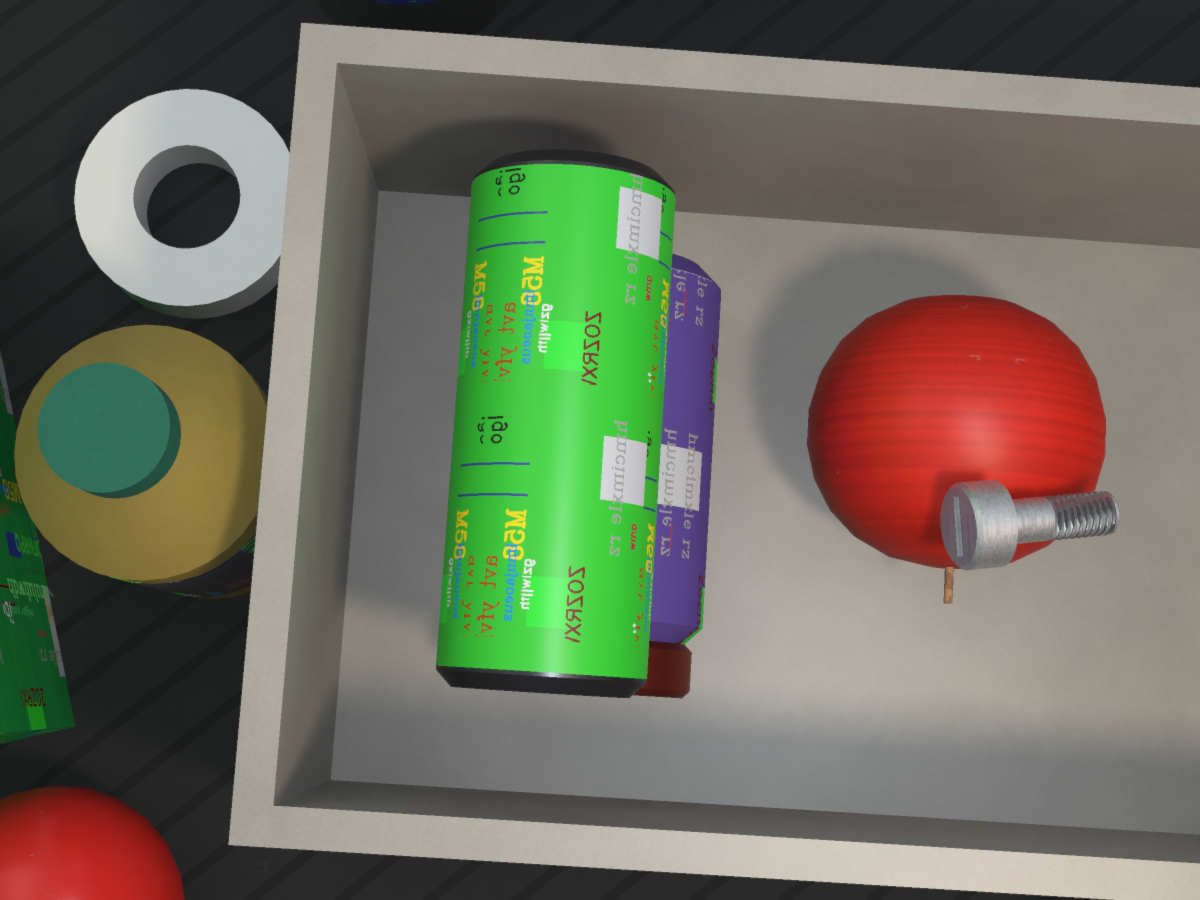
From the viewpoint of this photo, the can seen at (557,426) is forty-four centimetres away.
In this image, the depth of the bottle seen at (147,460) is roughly forty-one centimetres.
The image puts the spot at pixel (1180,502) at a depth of fifty-six centimetres.
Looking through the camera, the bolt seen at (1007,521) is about forty-six centimetres away.
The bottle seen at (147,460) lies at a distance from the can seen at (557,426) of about ten centimetres.
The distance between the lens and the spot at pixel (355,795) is forty-eight centimetres.
